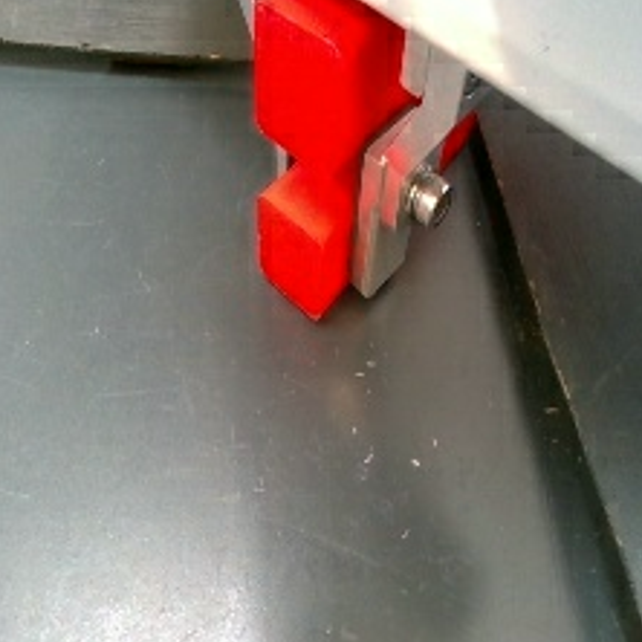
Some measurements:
**how much farther is the spot at (41, 250) compared to the spot at (36, 637)
Report lengths in metres.**
0.049 m

**How much further away from here is the spot at (423, 362) than the spot at (267, 82)? Report lengths in metres.**
0.028 m

**the depth at the spot at (172, 397)? Report lengths in metres.**
0.123 m

**Estimate depth: the spot at (200, 30). Report lengths in metres.**
0.185 m

**Depth estimate for the spot at (189, 394), please. Report lengths in metres.**
0.124 m

**how far is the spot at (423, 362) from the spot at (36, 637) in real life
Report lengths in metres.**
0.109 m

